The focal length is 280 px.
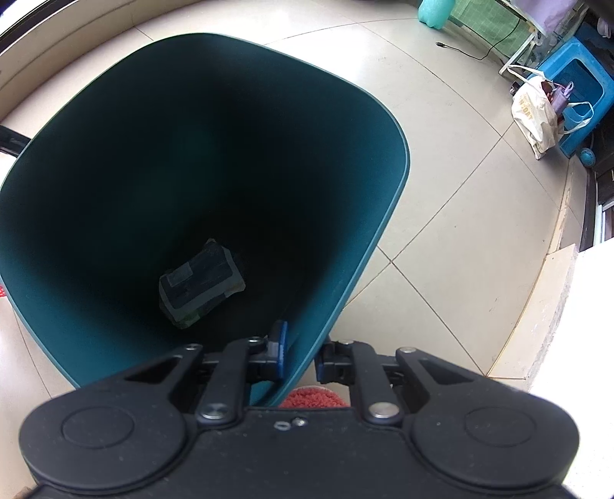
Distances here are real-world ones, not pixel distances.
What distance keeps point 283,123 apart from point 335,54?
1.918 feet

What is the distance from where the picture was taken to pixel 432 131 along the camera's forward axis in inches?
21.33

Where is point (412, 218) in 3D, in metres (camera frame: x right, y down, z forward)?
(0.193, -0.074, 0.461)

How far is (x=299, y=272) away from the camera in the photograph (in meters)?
0.333

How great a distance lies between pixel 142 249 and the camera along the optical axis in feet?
0.816

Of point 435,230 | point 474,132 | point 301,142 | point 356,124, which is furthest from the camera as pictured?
point 474,132

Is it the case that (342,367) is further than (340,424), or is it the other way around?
(342,367)

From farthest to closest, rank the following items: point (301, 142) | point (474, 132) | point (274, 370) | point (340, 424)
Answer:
point (474, 132) > point (301, 142) > point (274, 370) > point (340, 424)

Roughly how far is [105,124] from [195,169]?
0.110m

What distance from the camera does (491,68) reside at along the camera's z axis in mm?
748

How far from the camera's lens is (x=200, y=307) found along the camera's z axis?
29.8 centimetres

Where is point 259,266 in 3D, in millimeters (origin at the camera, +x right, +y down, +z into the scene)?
(-50, 7, 333)

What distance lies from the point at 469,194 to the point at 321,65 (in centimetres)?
44.7

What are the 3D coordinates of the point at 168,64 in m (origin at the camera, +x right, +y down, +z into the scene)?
(-0.102, -0.150, 0.159)

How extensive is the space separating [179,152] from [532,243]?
28.03 inches

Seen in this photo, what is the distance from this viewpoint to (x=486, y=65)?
2.454 feet

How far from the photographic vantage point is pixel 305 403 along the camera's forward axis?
1.099ft

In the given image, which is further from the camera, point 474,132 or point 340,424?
point 474,132

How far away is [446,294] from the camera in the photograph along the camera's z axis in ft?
1.410

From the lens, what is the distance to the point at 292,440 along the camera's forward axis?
4.8 cm

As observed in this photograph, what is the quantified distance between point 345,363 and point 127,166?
0.224 m

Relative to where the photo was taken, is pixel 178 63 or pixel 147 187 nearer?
pixel 178 63

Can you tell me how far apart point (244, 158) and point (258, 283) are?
0.491 ft
